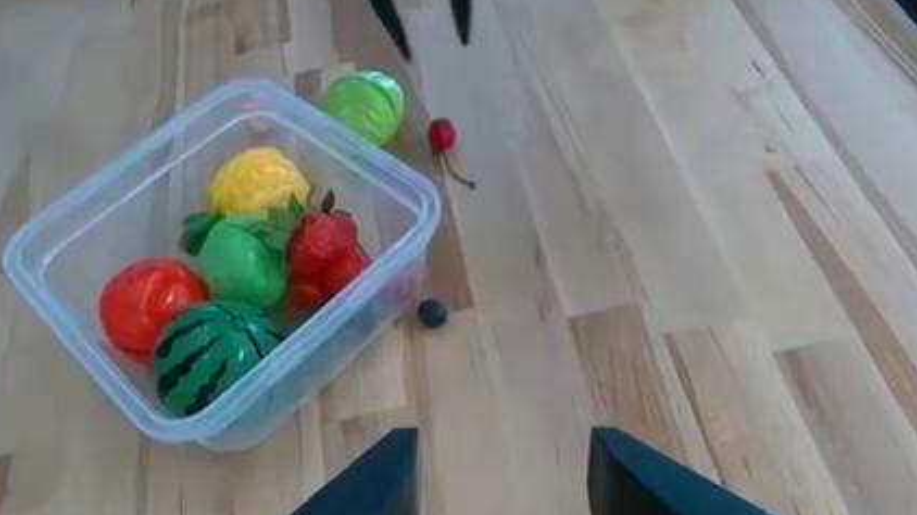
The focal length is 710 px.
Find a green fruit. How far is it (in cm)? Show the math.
Location: (368, 103)
Opposite edges: (335, 79), (400, 122)
Apparent size = √((400 - 335)² + (122 - 79)²) = 78 px
Actual size ≈ 5.0 cm
Distance = focal length · actual size / apparent size = 710 · 5.0 / 78 = 45.5 cm
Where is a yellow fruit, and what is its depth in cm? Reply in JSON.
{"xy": [259, 174], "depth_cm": 39.3}
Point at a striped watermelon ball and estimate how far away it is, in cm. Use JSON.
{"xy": [214, 350], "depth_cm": 32.3}
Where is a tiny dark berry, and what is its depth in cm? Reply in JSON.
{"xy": [433, 316], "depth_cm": 37.9}
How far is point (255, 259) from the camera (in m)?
0.357
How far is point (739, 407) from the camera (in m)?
0.337
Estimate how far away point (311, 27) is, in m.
0.549
